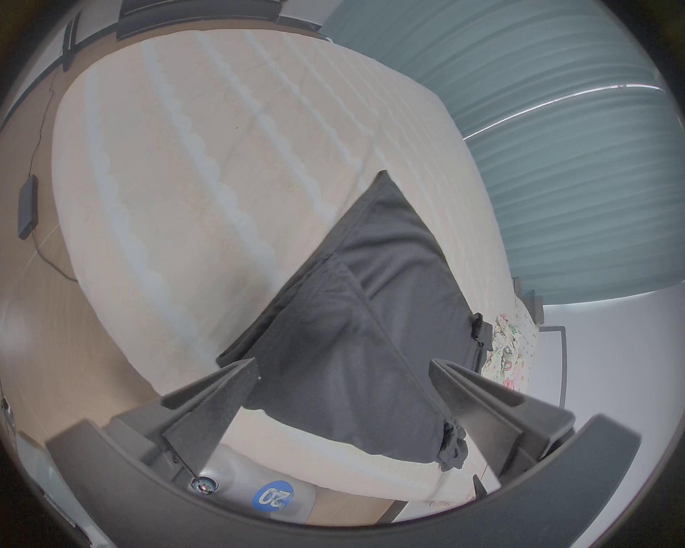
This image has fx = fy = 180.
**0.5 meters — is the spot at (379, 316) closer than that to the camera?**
Yes

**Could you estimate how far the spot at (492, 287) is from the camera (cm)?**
In this image, the depth of the spot at (492, 287) is roughly 60.3 centimeters.

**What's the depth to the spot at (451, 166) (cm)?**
Along the camera's viewing axis, the spot at (451, 166) is 48.4 centimeters out.

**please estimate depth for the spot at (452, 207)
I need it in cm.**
The spot at (452, 207) lies at roughly 40.5 centimeters from the camera.

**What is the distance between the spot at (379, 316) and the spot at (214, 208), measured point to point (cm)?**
The Euclidean distance from the spot at (379, 316) to the spot at (214, 208) measures 18.9 centimeters.

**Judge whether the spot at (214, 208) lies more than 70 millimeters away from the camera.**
Yes

